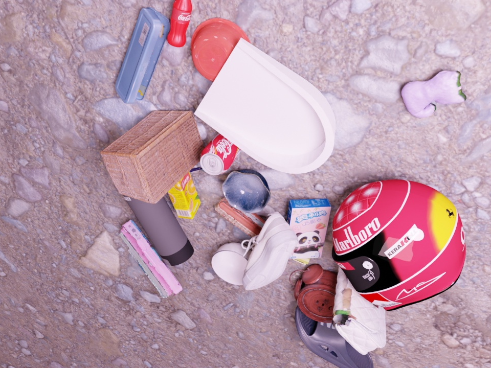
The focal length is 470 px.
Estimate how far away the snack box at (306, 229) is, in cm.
104.2
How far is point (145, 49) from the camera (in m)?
0.937
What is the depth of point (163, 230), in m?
1.127
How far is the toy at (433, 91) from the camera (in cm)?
80.3
